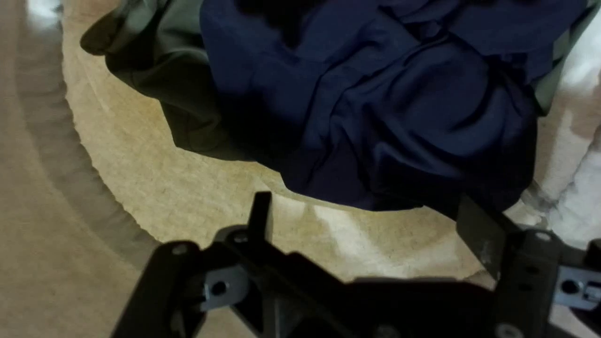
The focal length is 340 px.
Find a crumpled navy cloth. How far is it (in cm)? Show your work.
Location: (422, 107)
Edge pixels: (221, 108), (537, 108)
Size in pixels = 537 - 221 = 316 px
Actual size: about 22.8 cm
Distance from the camera = focal length * actual size / size in pixels = 340 * 22.8 / 316 = 24.5 cm
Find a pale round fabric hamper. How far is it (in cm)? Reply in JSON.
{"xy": [178, 197], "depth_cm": 29.3}
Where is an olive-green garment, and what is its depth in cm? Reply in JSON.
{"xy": [183, 94], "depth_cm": 26.0}
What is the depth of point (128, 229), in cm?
22.2
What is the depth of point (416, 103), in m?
0.252
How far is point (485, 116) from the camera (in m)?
0.242
